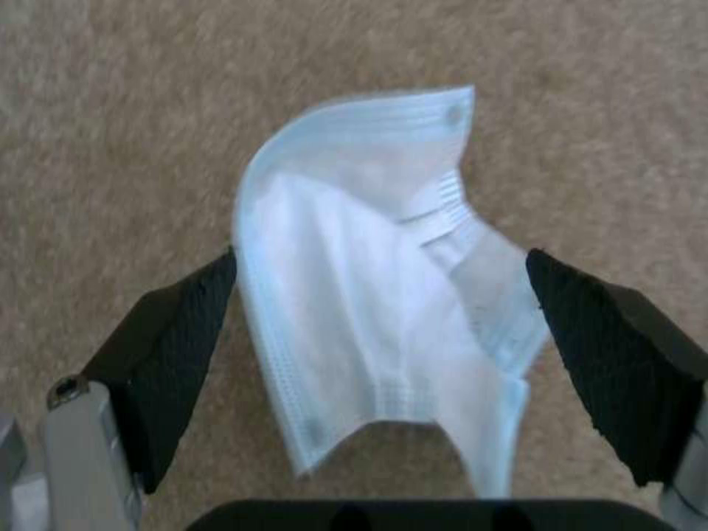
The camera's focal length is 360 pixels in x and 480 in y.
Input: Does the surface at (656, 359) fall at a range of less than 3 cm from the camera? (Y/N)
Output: N
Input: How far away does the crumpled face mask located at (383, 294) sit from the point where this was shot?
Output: About 14.6 cm
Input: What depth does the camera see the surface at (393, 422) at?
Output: About 15.4 cm
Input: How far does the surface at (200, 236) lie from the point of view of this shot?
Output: About 15.3 cm
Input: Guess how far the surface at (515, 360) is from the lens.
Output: About 15.0 cm
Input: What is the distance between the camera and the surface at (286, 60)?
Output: About 16.1 cm
